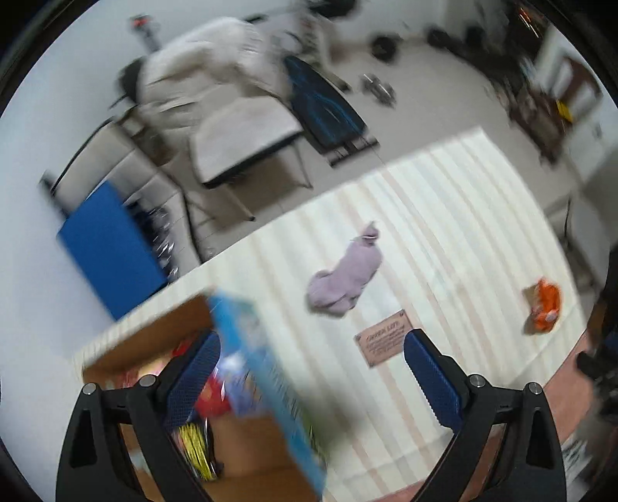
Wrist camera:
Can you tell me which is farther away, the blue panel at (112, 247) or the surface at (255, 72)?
Probably the surface at (255, 72).
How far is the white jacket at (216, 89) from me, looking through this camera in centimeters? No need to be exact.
It's roughly 77 centimetres from the lens.
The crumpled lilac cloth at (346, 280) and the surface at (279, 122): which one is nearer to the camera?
The crumpled lilac cloth at (346, 280) is closer.
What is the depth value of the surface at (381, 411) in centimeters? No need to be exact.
Its depth is about 23 centimetres.
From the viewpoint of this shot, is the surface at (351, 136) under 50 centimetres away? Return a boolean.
False
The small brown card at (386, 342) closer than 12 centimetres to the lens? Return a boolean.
False
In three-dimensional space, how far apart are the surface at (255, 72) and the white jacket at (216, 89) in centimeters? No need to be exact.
The distance is about 20 centimetres.
